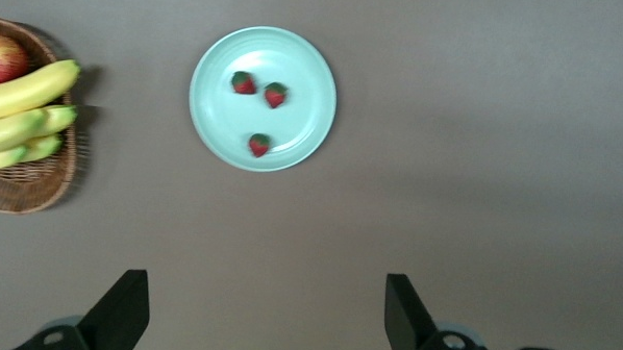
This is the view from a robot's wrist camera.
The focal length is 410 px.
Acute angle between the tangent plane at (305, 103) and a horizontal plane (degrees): 3°
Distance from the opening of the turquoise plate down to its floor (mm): 18 mm
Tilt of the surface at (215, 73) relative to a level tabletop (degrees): 23°
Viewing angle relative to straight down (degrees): 17°
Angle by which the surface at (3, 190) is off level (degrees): 31°
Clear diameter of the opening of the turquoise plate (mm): 190 mm
